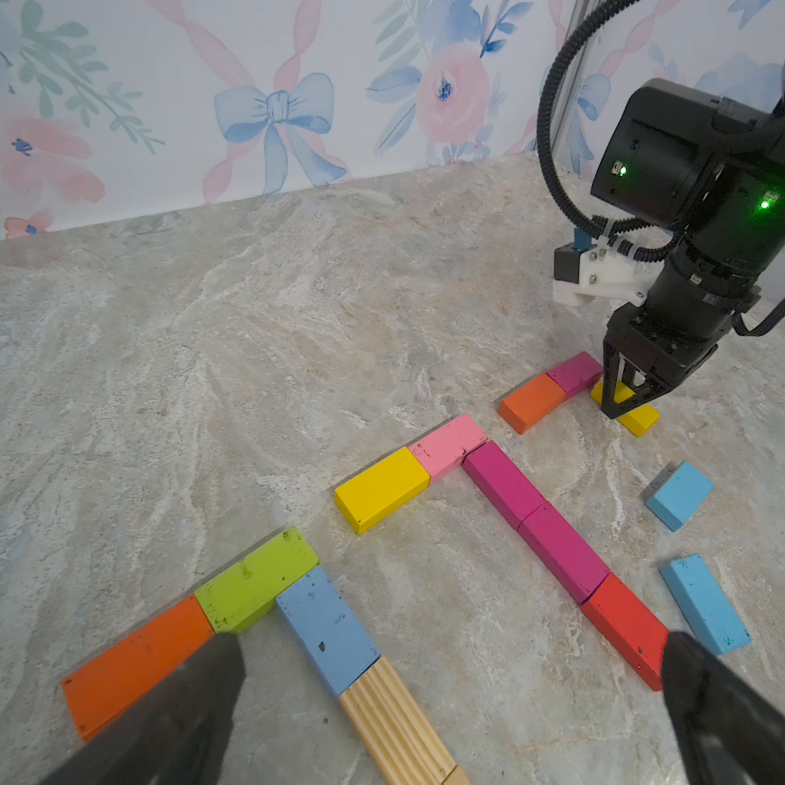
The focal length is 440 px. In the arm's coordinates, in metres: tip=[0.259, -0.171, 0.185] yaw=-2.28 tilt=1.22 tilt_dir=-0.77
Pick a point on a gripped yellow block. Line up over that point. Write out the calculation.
Gripped yellow block: at (642, 419)
Spot straight below the gripper: (393, 749)
Error right in the image ≈ 0.203 m
Error up in the image ≈ 0.228 m
Image right, in the arm's axes = (cos(yaw), sin(yaw)) = (cos(-2.28), sin(-2.28)) = (-0.651, -0.759)
Image up, in the arm's axes = (-sin(yaw), cos(yaw)) = (0.759, -0.651)
Move = error right · image right + error up · image up = 0.203 · (-0.651, -0.759) + 0.228 · (0.759, -0.651) = (0.041, -0.303) m
New position = tip + move = (0.259, -0.171) + (0.041, -0.303) = (0.300, -0.474) m
Distance to move = √(0.041² + (-0.303)²) = 0.306 m
Lined up to begin with (within 0.02 m)? 0.306 ≥ 0.02, so no
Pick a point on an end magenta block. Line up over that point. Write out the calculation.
End magenta block: at (575, 371)
Spot straight below the gripper: (393, 749)
Error right in the image ≈ 0.148 m
Error up in the image ≈ 0.273 m
Image right, in the arm's axes = (cos(yaw), sin(yaw)) = (cos(-2.28), sin(-2.28)) = (-0.651, -0.759)
Image up, in the arm's axes = (-sin(yaw), cos(yaw)) = (0.759, -0.651)
Move = error right · image right + error up · image up = 0.148 · (-0.651, -0.759) + 0.273 · (0.759, -0.651) = (0.111, -0.290) m
New position = tip + move = (0.259, -0.171) + (0.111, -0.290) = (0.370, -0.461) m
Distance to move = √(0.111² + (-0.290)²) = 0.311 m
Lined up to begin with (within 0.02 m)? 0.311 ≥ 0.02, so no
